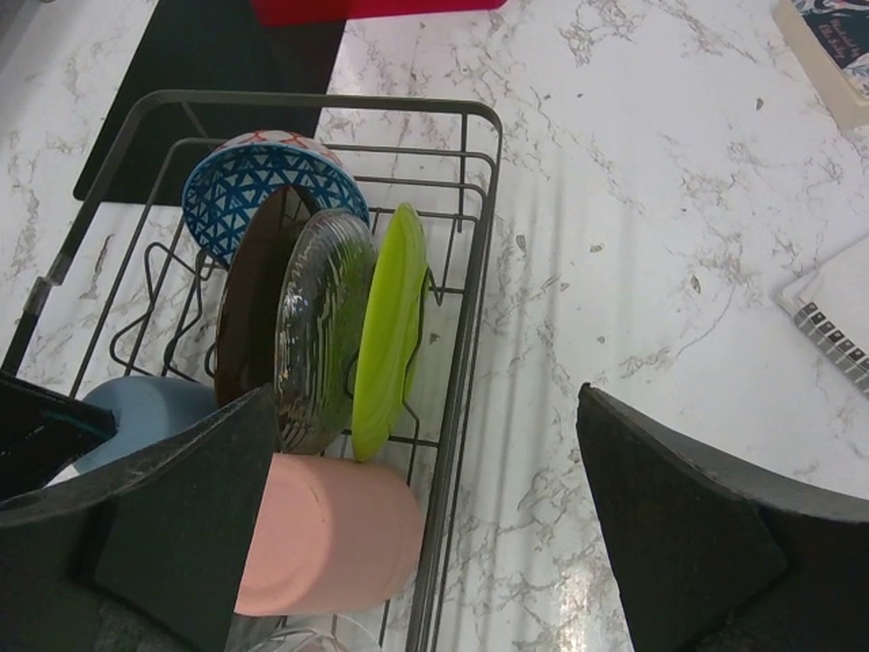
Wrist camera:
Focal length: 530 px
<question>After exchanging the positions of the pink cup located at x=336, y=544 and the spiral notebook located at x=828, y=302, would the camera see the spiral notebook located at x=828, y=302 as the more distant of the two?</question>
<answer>no</answer>
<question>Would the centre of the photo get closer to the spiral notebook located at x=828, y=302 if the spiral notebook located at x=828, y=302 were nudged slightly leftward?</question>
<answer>yes</answer>
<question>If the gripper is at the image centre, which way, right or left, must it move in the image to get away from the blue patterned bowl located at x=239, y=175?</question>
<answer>right</answer>
